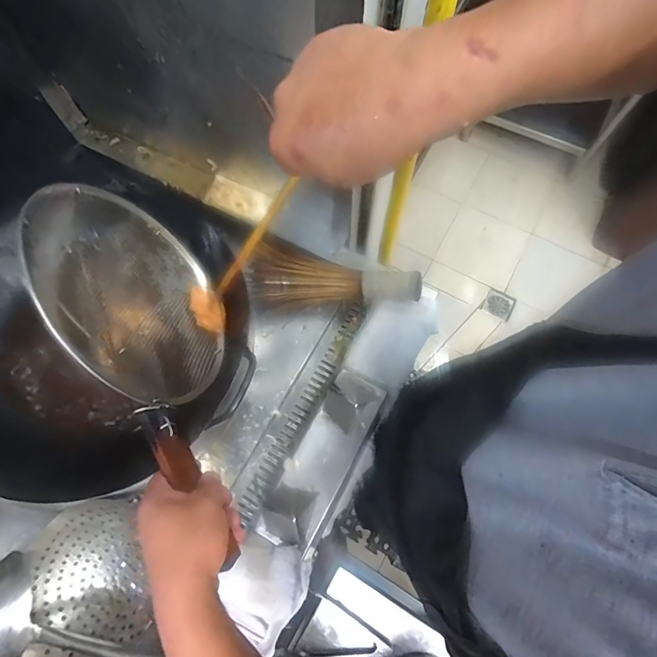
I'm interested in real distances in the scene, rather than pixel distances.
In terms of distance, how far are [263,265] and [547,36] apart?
50.9 centimetres

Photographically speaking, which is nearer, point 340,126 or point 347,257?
point 340,126

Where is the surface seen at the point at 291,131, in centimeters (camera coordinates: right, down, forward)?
(-2.2, -11.6, 23.4)

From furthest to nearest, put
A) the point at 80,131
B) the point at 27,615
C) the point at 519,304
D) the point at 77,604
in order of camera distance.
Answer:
the point at 519,304
the point at 80,131
the point at 77,604
the point at 27,615

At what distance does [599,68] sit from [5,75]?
72.5 cm

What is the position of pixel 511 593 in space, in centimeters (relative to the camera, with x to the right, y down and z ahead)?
(10.0, 14.5, 21.7)

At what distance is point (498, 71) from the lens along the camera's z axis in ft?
0.69

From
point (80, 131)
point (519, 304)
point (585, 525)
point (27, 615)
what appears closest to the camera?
point (585, 525)

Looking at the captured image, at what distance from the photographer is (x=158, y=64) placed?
1.726ft

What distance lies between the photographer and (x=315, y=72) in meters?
0.22

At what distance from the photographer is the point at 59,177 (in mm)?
614

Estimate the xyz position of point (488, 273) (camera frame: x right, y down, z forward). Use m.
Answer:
(0.661, -0.227, 1.639)

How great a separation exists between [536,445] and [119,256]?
1.678ft

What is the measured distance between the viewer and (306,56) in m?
0.22

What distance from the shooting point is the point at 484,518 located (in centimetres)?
26.6

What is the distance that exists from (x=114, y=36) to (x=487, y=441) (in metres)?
0.64

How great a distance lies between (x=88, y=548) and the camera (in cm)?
58.0

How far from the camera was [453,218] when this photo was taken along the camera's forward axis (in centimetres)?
163.9

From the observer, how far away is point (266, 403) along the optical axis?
68.8 cm

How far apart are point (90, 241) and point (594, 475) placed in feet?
1.80

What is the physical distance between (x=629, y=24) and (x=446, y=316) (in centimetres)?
139.5

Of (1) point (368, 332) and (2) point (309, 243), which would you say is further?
(2) point (309, 243)

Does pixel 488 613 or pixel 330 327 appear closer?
pixel 488 613
